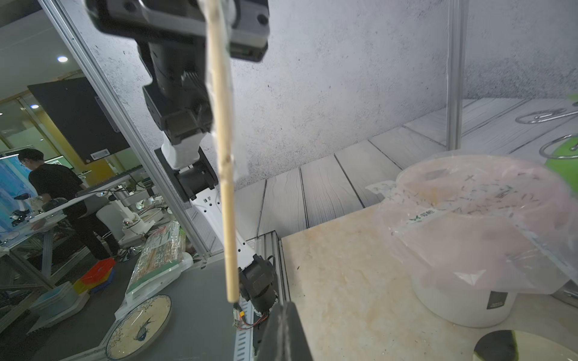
| the packaging seen at x=476, y=220 lateral offset (cm) | 24 to the right |
